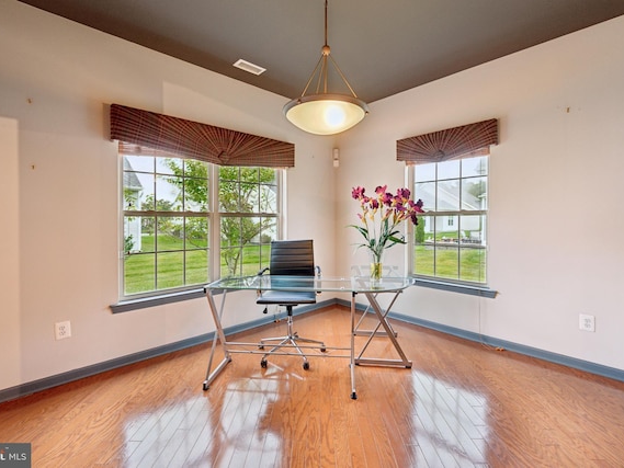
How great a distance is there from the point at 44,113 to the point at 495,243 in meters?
3.80

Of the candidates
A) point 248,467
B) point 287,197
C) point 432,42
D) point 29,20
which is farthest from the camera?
point 287,197

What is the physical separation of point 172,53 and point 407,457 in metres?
3.38

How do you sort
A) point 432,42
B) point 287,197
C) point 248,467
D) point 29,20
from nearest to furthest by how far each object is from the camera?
1. point 248,467
2. point 29,20
3. point 432,42
4. point 287,197

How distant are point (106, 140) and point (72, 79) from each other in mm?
453

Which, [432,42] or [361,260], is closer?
[432,42]

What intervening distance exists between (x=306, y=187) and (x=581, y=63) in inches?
107

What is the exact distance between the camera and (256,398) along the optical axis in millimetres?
2025

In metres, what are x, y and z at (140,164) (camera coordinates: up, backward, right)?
(0.60, -2.60, -1.49)

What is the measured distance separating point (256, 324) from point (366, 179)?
7.31 ft

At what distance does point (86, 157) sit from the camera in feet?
7.38

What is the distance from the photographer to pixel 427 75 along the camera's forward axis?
3.10 metres

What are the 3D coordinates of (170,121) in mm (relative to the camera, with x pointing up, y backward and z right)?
(987, -2614, -1239)

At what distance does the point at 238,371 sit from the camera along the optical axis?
241cm

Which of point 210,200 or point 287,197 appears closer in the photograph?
point 210,200

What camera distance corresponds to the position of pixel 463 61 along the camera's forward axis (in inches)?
112

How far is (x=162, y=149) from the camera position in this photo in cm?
260

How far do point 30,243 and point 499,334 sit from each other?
3.87 meters

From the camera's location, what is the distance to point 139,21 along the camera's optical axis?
2.20 meters

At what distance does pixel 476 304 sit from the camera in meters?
3.00

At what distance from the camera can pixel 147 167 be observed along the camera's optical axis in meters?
2.64

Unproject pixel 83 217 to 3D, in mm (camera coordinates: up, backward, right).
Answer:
(124, -2244, -1724)

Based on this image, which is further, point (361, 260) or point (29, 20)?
point (361, 260)
